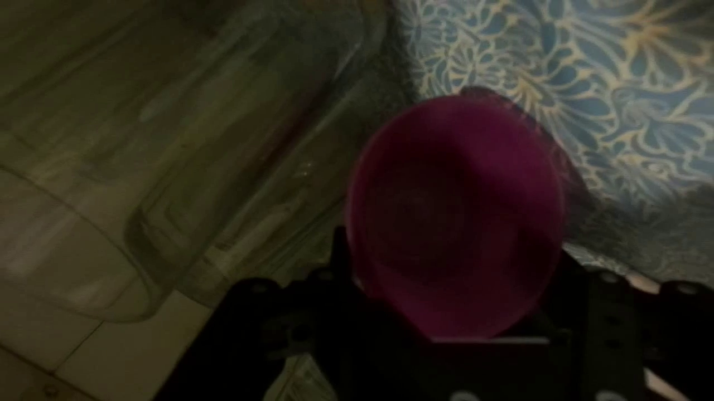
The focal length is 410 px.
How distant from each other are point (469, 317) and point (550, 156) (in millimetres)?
66

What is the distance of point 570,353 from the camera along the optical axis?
0.090 metres

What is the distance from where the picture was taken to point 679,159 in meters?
0.109

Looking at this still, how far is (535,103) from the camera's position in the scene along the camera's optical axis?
0.131m

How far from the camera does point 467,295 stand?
166mm

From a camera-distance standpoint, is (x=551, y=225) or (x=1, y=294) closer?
(x=551, y=225)

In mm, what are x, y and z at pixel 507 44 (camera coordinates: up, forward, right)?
(47, 121, 43)

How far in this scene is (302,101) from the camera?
15.8 centimetres

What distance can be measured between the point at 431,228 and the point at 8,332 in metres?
0.311

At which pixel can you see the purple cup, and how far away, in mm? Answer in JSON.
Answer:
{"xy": [457, 217], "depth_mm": 184}

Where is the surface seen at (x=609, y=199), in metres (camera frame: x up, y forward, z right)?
(0.001, 0.144, 0.088)

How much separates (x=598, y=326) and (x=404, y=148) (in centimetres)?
9.8

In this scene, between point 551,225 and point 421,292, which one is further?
point 421,292

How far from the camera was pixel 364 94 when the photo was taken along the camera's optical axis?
0.222 meters

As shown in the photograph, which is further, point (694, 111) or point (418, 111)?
point (418, 111)

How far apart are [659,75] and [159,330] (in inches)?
14.22

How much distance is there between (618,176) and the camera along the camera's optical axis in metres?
0.130

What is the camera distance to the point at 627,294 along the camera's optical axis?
112mm
